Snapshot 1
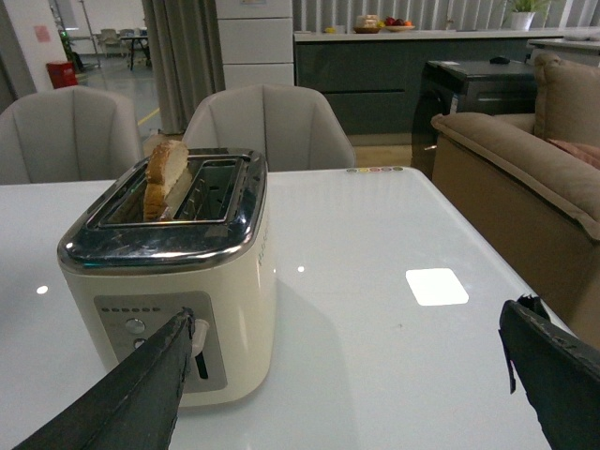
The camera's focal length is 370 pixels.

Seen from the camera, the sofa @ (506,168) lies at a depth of 49.0 inches.
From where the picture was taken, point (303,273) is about 21.6 inches away.
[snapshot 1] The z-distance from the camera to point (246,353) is 12.3 inches.
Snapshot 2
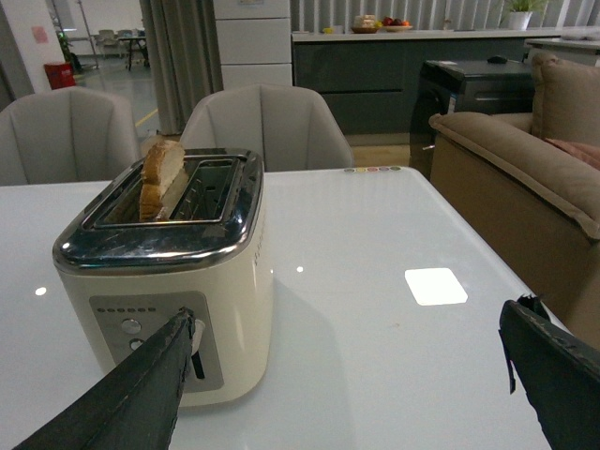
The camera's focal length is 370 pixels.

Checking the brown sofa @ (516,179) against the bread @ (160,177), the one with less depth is the bread.
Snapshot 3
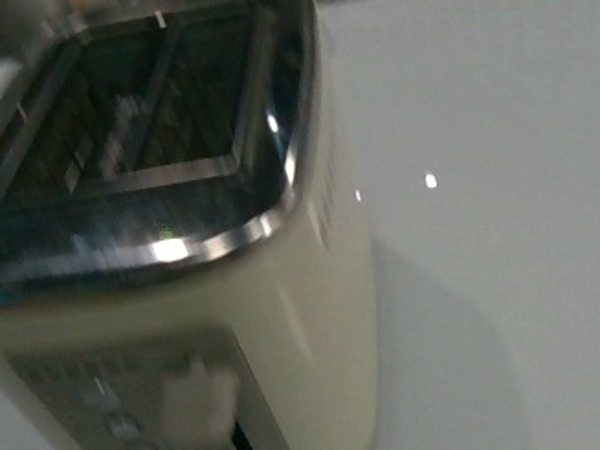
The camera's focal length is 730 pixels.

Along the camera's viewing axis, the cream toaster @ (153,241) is 10.1 inches out.
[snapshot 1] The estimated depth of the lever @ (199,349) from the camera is 10.0 inches.
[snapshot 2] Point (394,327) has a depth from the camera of 17.8 inches.
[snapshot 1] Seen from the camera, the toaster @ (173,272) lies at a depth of 10.0 inches.
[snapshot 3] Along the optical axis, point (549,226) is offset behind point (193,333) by 9.2 inches.
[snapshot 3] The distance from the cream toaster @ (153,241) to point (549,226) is 12.9 inches.
